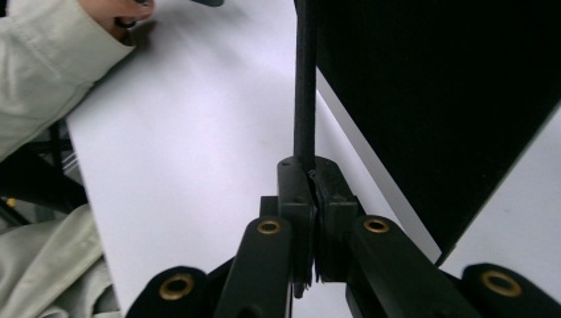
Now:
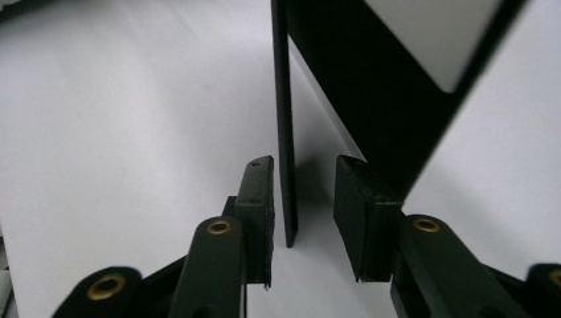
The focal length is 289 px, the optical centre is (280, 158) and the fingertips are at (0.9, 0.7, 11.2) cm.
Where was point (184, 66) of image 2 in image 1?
[242, 120]
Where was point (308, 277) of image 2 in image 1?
out of view
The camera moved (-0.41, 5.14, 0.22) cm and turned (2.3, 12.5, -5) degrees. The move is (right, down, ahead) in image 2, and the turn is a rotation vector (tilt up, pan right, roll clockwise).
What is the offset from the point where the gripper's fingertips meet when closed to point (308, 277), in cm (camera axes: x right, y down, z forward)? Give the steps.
Same point in image 1: out of view, so can't triangulate
Depth by eye ≈ 16.2 cm
Right of the camera = (x - centre x) × depth / focal length = (308 - 280) × 16.2 / 289 = 1.6 cm
Down from the camera = (y - centre y) × depth / focal length = (277 - 158) × 16.2 / 289 = 6.7 cm
From the fingertips = (right, down, depth) - fingertips = (1.6, 6.7, 16.2) - (0.9, 0.7, 11.2) = (0.7, 6.0, 5.0) cm
Between the fingers? no
